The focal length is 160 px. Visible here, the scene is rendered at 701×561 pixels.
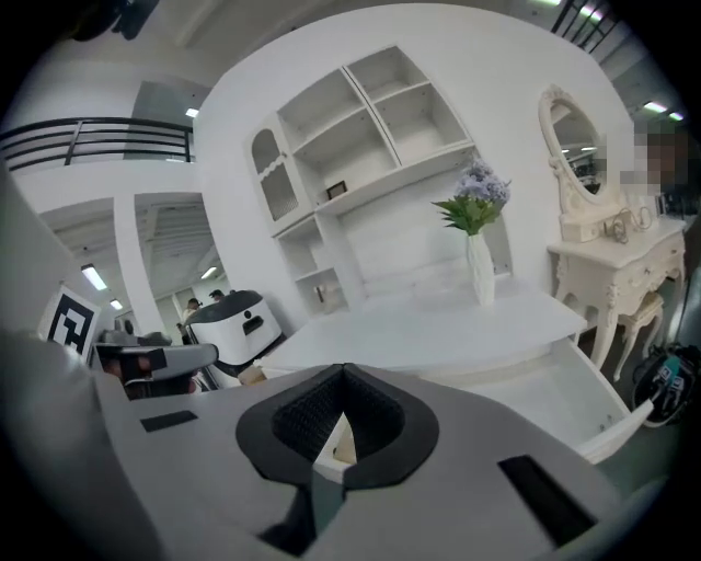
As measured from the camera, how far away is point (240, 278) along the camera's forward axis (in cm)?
143.4

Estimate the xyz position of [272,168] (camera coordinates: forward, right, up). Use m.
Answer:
(0.697, -0.385, 0.571)

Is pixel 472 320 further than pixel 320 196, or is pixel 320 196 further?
pixel 320 196

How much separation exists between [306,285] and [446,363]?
2.515ft

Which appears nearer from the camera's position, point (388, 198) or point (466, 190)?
point (466, 190)

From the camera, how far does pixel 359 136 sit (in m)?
0.675

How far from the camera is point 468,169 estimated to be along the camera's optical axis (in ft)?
1.032

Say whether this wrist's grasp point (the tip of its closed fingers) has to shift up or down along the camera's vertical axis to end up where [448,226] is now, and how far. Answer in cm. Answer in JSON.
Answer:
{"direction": "up", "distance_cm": 23.0}

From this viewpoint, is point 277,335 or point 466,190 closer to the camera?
point 466,190

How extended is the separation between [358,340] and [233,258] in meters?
1.477

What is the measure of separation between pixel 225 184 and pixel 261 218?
633 mm

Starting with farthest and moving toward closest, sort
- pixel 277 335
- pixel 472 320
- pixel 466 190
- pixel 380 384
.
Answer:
pixel 277 335
pixel 472 320
pixel 466 190
pixel 380 384

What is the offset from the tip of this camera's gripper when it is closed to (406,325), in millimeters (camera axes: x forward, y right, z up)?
(399, 194, -90)

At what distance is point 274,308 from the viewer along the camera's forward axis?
4.416 ft

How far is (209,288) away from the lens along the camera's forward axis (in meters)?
4.019

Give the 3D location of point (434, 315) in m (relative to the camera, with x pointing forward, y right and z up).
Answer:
(0.497, 0.278, -0.109)

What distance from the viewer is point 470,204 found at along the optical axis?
1.071 feet

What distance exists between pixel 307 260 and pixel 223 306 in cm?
58.7

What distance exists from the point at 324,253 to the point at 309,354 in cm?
63.9

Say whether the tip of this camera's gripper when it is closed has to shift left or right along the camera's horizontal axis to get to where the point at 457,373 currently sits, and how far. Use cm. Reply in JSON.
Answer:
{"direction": "right", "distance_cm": 30.1}

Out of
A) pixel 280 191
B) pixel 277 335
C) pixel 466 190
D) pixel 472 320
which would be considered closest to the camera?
pixel 466 190

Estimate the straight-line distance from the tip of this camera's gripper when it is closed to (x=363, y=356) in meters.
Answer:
0.371

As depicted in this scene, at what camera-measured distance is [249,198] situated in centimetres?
111.3

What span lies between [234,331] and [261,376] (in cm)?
35.4

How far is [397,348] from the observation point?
0.413 m

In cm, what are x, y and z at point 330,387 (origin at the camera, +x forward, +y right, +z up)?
(8.8, -1.1, -6.2)

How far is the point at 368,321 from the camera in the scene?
647 millimetres
